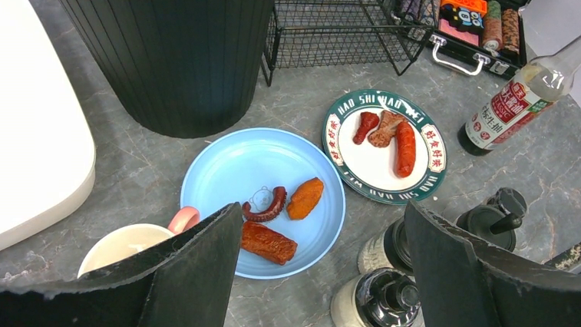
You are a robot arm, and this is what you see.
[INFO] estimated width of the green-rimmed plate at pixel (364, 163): 0.198m
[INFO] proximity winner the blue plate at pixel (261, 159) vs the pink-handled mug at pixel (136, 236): The pink-handled mug
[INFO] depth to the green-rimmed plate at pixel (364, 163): 0.492m
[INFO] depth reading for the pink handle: 0.313m
